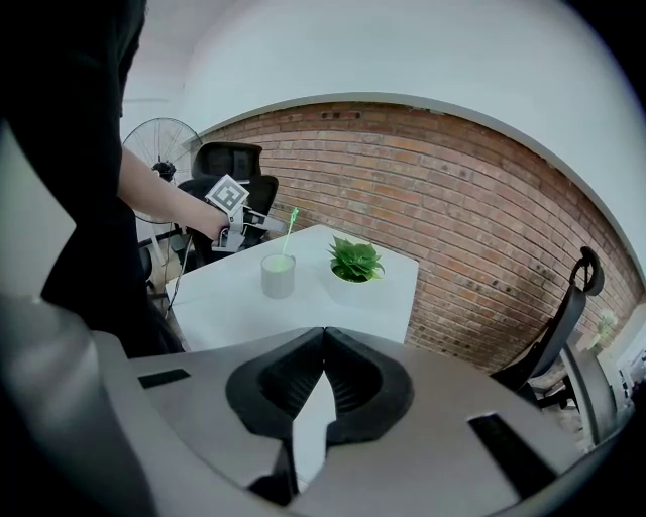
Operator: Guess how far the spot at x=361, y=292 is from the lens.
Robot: Its depth is about 0.374 m.
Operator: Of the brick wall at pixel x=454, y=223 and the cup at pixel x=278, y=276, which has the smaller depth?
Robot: That would be the cup.
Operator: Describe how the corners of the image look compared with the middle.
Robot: The corners are dark, while the middle is brightly lit.
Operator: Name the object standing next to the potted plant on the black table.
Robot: The table is white; a cup stands there.
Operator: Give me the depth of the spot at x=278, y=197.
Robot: Close to 1.042 m.
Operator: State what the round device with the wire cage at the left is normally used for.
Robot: Blowing air to cool a room
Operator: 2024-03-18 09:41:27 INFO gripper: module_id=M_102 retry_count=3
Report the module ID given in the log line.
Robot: The module ID in the log line is M_102.
